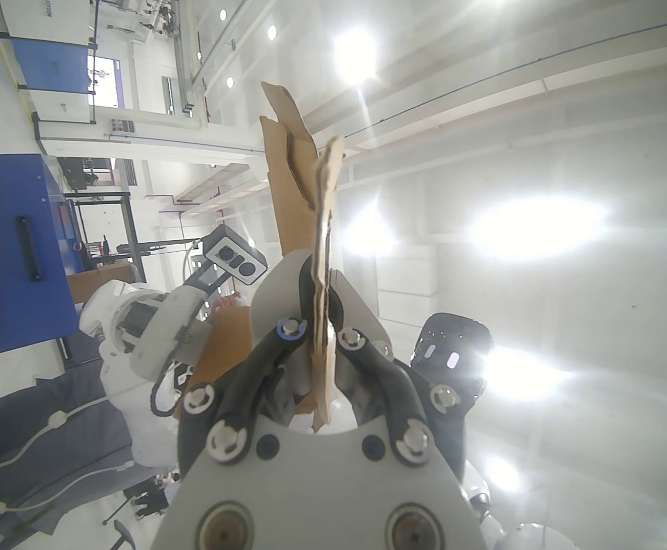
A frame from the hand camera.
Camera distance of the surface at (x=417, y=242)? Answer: About 451 cm
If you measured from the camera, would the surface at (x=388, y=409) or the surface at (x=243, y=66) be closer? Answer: The surface at (x=388, y=409)
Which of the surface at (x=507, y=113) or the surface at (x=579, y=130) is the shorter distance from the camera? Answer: The surface at (x=579, y=130)
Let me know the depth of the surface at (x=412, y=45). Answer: About 365 cm
